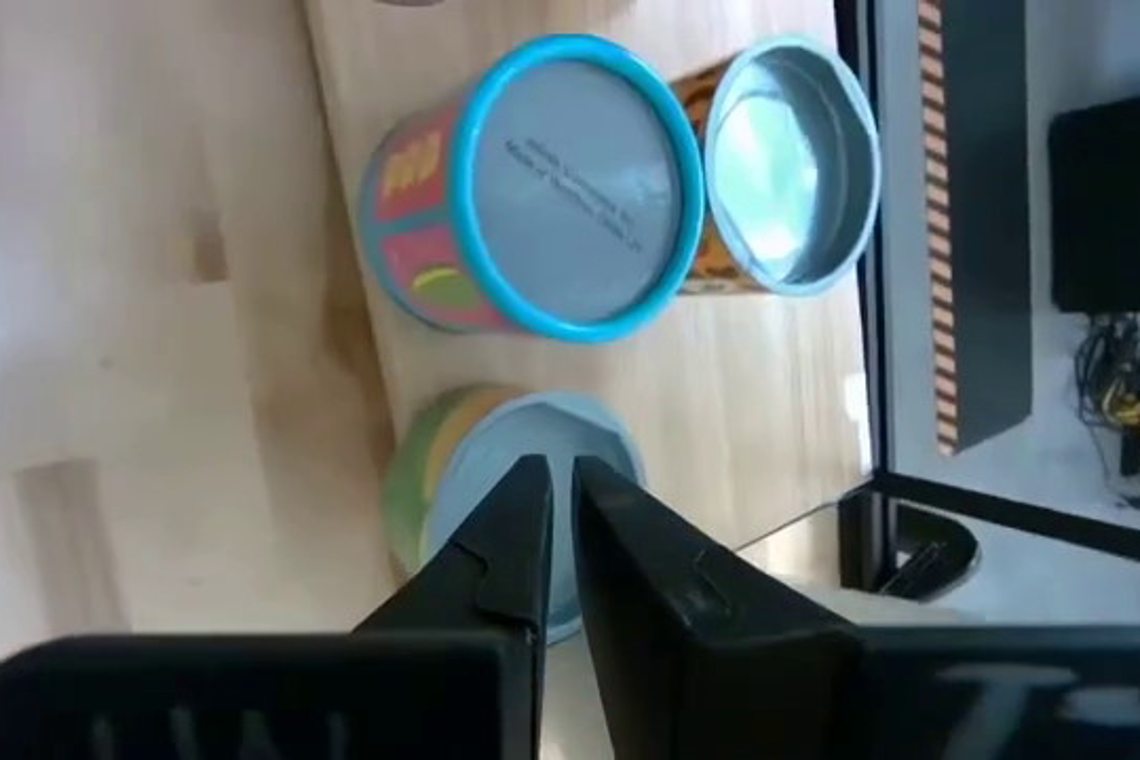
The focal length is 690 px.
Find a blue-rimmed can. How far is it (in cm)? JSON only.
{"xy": [535, 188], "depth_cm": 14.4}
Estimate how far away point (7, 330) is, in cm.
18.2
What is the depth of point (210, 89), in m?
0.201
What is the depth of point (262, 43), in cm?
20.7
